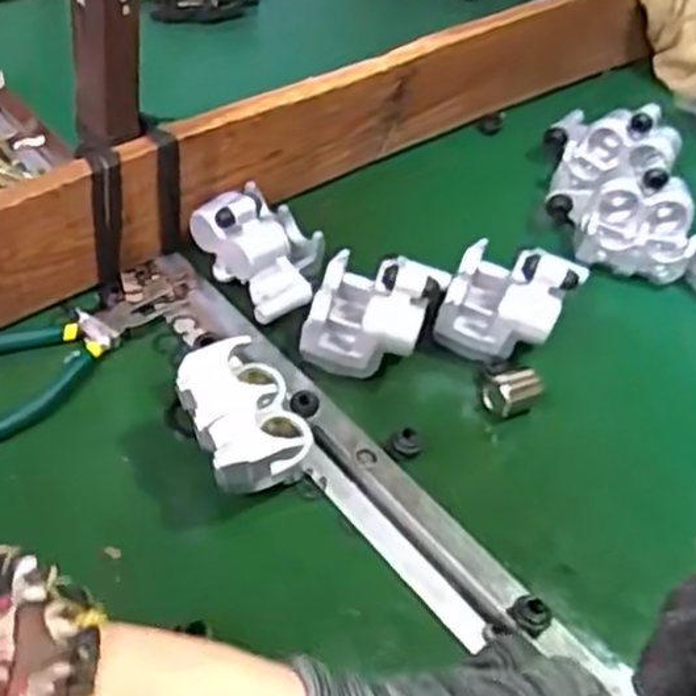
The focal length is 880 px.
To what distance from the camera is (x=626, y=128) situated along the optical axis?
727mm

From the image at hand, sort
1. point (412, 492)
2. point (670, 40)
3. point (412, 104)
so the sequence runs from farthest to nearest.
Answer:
point (670, 40), point (412, 104), point (412, 492)

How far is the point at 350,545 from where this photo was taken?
1.602 ft

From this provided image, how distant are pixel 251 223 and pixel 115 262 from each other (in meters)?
0.095

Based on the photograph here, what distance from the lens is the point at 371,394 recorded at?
22.57 inches

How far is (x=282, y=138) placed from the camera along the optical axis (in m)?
0.623

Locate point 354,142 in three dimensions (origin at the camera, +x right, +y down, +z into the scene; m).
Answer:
(0.002, -0.157, 0.683)

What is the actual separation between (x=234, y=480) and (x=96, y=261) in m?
0.194

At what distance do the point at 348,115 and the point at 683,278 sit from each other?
0.865 feet

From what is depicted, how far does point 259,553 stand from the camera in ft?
1.542

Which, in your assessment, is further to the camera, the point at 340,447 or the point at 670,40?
the point at 670,40

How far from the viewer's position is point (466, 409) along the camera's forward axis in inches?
23.30

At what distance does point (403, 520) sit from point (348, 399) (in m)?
0.103

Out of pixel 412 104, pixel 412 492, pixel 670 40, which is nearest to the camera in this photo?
pixel 412 492

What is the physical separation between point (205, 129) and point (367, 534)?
0.897ft

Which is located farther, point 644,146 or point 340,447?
point 644,146

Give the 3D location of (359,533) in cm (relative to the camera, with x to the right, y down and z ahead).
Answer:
(0.4, 10.2, 49.4)

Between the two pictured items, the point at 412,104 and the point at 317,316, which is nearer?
the point at 317,316

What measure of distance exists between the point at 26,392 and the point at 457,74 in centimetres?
42.4

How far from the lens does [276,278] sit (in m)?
0.566

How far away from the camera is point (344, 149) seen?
680mm

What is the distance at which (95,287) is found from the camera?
0.570m

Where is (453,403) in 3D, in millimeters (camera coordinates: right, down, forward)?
(65, 36, 592)
